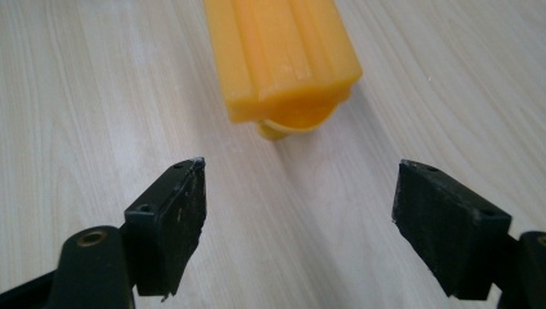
Looking at this photo, is the spot at (200,285) or the spot at (545,110) farther from where the picture was taken? Return JSON. -> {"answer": "spot at (545,110)"}
What distance separates the spot at (86,68) from the spot at (545,110), in millimetres? Return JSON. -> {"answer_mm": 390}
camera to the spot at (542,187) distance pls
Answer in millimetres. Return JSON. -> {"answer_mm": 210}
